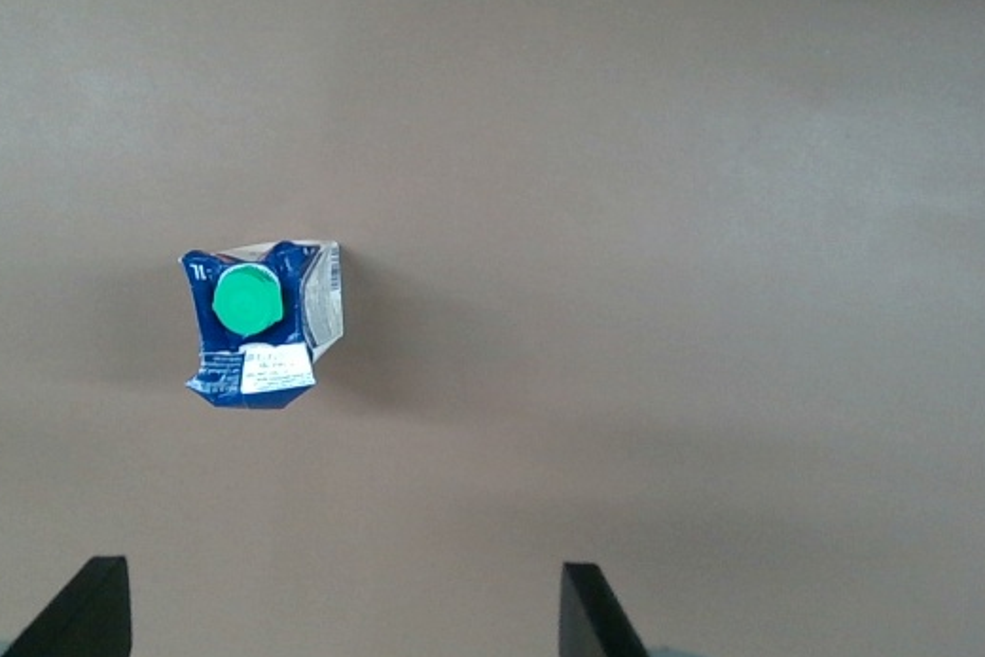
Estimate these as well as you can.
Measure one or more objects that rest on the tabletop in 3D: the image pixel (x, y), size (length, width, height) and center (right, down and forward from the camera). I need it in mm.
1. blue milk carton: [266, 313], [78, 63, 202], [-126, -13, 433] mm

